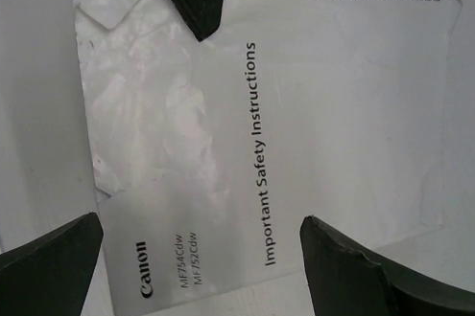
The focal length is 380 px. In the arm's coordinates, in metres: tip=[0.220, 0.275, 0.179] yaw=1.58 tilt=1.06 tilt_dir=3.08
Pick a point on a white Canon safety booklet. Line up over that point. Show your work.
White Canon safety booklet: pixel (274, 139)
Where the gripper would land: (190, 230)
Offset right in the picture ≈ 0.050 m
Offset up in the picture ≈ 0.055 m
Picture right, in the arm's axes = (cos(yaw), sin(yaw)) = (cos(1.58), sin(1.58)) = (-0.009, 1.000)
Picture up, in the arm's axes = (-sin(yaw), cos(yaw)) = (-1.000, -0.009)
Move = offset right * picture right + offset up * picture up = 0.050 * (-0.009, 1.000) + 0.055 * (-1.000, -0.009) = (-0.055, 0.050) m
New position = tip + move = (0.220, 0.275) + (-0.055, 0.050) = (0.165, 0.325) m
Distance to move = sqrt((-0.055)^2 + 0.050^2) = 0.074 m
Already lined up (within 0.02 m)? 0.074 >= 0.02, so no
